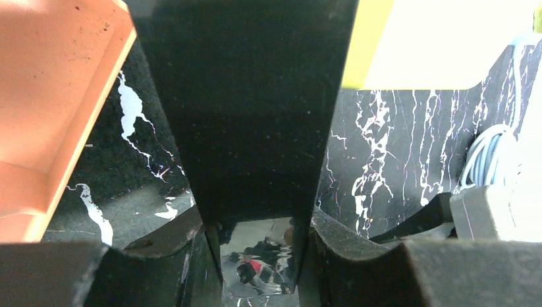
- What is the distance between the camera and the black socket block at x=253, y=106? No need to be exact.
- 2 inches.
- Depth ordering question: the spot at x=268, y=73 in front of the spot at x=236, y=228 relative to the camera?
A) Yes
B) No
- A
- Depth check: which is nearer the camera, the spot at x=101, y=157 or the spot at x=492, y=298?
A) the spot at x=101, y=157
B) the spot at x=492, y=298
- B
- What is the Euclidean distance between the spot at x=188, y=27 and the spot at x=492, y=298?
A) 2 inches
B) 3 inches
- A
